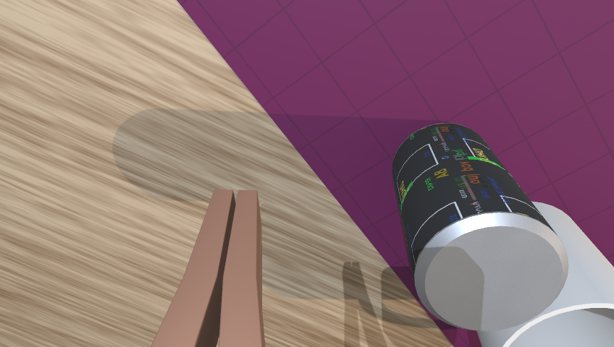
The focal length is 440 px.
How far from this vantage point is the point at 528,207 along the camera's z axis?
191 millimetres

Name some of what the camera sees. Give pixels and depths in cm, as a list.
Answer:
- can (473, 233): 18.2 cm

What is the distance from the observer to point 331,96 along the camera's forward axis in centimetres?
28.6

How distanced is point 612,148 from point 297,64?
8.39 inches

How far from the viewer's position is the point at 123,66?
290mm

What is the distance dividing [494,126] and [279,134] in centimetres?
14.3

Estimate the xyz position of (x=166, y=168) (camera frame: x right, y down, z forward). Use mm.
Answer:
(-104, -3, 321)

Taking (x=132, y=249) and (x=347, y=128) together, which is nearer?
(x=347, y=128)

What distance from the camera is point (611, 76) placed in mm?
266

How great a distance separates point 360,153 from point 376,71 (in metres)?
0.058

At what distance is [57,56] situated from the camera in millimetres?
291

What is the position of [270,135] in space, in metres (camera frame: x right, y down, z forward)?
(-0.025, -0.026, 0.303)

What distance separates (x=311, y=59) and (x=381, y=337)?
0.244 meters

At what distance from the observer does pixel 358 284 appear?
35.3 centimetres

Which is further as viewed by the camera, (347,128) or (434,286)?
(347,128)

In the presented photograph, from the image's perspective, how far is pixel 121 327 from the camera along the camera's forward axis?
0.397 m

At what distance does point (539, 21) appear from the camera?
25.6 centimetres

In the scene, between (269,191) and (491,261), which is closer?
(491,261)
